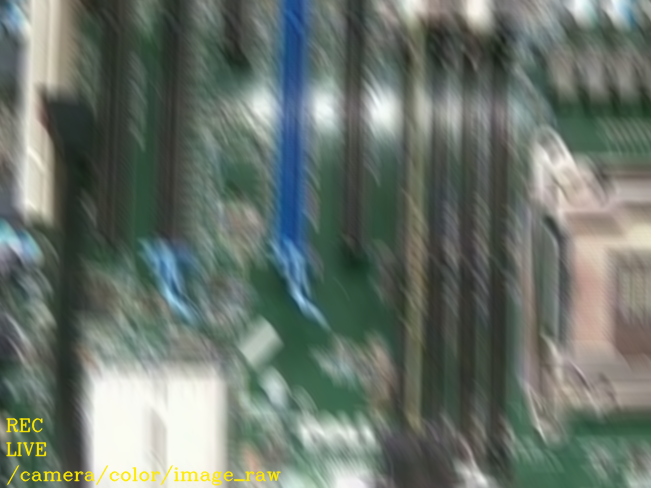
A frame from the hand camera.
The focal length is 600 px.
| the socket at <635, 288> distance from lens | 192 millimetres. |
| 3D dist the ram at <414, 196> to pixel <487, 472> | 92 millimetres. |
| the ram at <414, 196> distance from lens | 199 millimetres. |
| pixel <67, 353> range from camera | 205 millimetres. |
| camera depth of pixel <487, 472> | 185 millimetres. |
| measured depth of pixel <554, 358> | 190 millimetres. |
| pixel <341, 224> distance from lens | 200 millimetres. |
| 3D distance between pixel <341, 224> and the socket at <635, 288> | 101 millimetres. |
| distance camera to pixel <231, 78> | 211 millimetres. |
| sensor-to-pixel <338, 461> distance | 199 millimetres. |
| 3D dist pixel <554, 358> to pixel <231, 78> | 144 millimetres. |
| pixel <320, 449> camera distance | 200 millimetres. |
